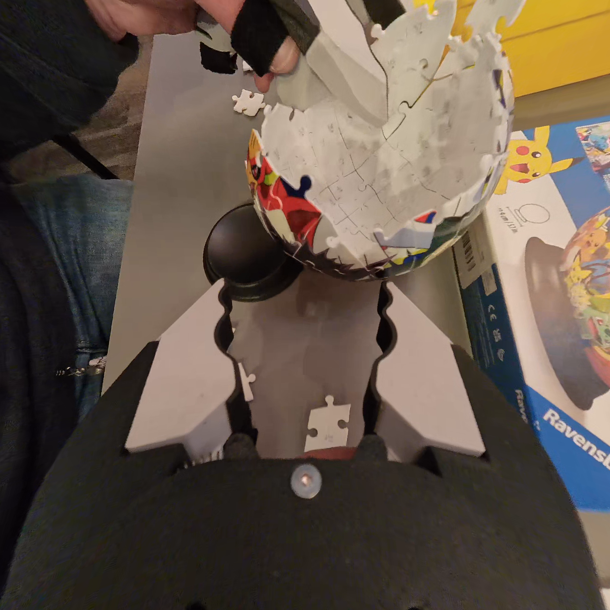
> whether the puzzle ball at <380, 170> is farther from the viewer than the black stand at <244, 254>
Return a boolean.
false
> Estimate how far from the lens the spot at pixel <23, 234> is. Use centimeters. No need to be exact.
That's 25 centimeters.
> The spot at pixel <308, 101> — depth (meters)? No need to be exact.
The spot at pixel <308, 101> sits about 0.15 meters away.
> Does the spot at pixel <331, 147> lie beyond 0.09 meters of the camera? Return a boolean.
true
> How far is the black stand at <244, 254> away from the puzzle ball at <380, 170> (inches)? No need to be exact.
It comes to 4 inches.
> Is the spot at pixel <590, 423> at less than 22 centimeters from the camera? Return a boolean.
true
